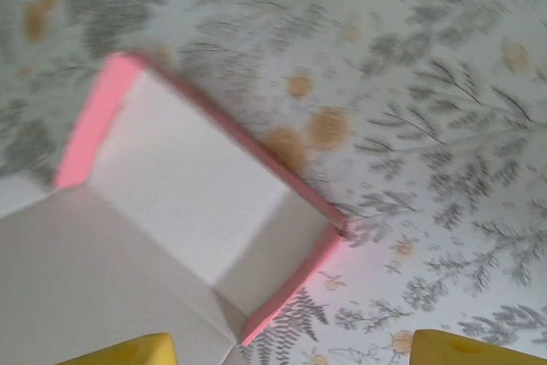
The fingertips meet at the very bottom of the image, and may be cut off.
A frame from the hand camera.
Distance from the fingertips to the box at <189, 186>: 23 cm.
